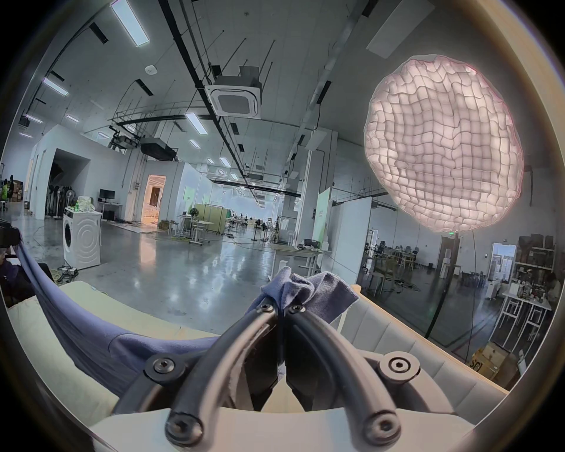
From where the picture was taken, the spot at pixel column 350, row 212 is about 298 cm away.
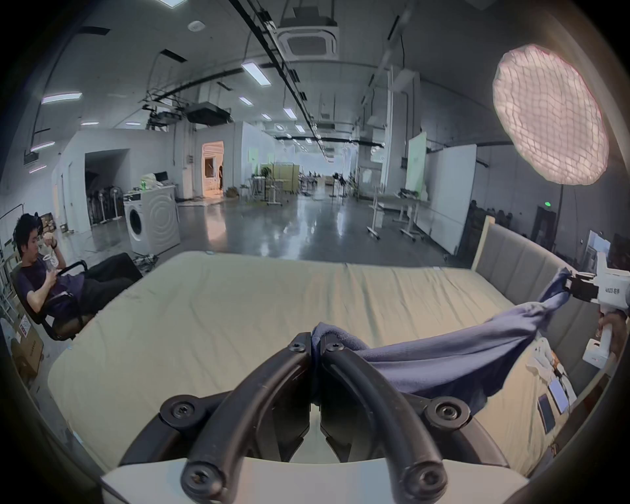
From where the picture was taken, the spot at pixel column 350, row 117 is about 618 cm away.
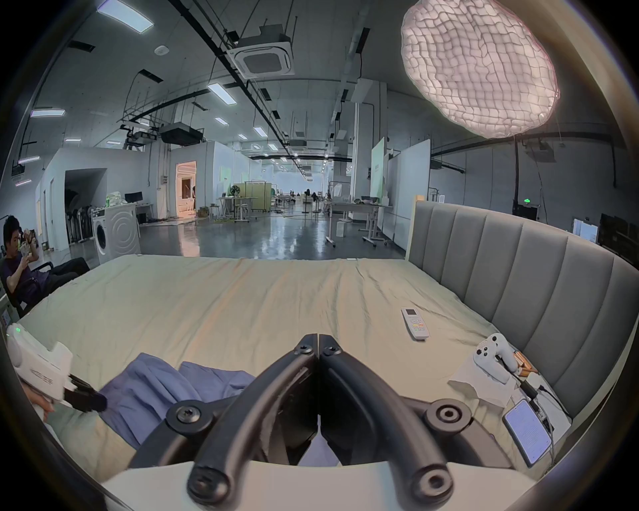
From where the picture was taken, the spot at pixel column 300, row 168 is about 661 cm away.
